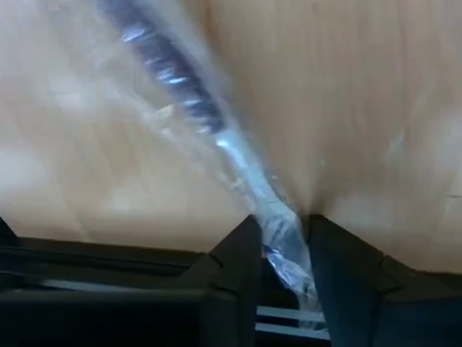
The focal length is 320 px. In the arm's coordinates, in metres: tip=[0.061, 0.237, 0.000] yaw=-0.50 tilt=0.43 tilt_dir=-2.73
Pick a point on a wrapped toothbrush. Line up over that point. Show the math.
Wrapped toothbrush: at (195, 110)
Spot straight below the gripper: (284, 226)
Gap right in the picture ~ -0.028 m
Gap up in the picture ~ 0.041 m
Picture right, in the arm's axes = (cos(yaw), sin(yaw)) = (cos(-0.50), sin(-0.50)) = (0.878, -0.479)
Picture up, in the arm's axes = (-sin(yaw), cos(yaw)) = (0.479, 0.878)
Move = gap right * picture right + gap up * picture up = -0.028 * (0.878, -0.479) + 0.041 * (0.479, 0.878) = (-0.005, 0.049) m
Goal = tip + move = (0.061, 0.237) + (-0.005, 0.049) = (0.056, 0.286) m
Distance to move = sqrt((-0.005)**2 + 0.049**2) = 0.049 m
Lined up before the move (within 0.02 m)? 0.049 >= 0.02, so no
